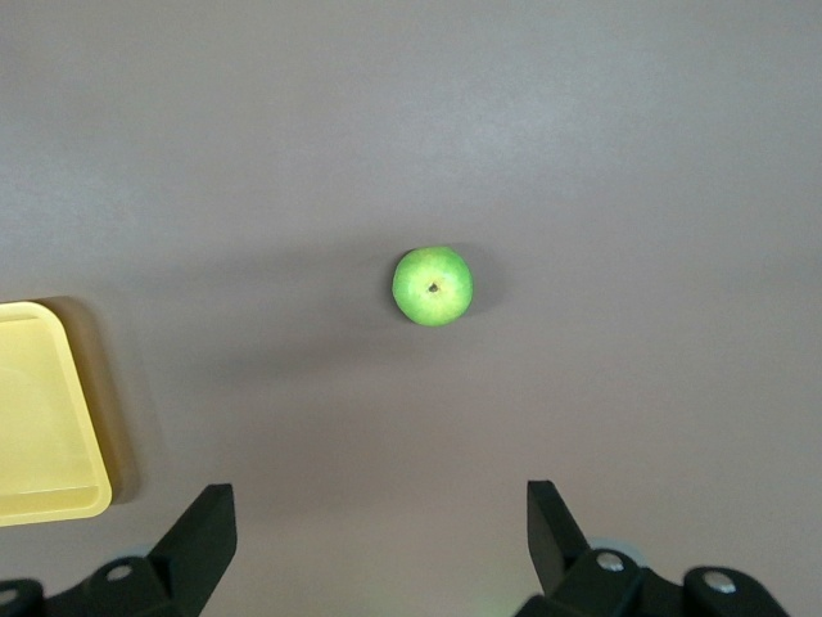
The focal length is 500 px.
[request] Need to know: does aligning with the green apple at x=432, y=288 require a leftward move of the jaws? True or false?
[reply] false
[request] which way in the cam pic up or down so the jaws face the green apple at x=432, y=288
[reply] up
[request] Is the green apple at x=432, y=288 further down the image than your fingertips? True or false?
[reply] false
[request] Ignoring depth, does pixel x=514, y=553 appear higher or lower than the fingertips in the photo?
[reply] lower
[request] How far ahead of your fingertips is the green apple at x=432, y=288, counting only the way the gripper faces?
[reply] about 12in
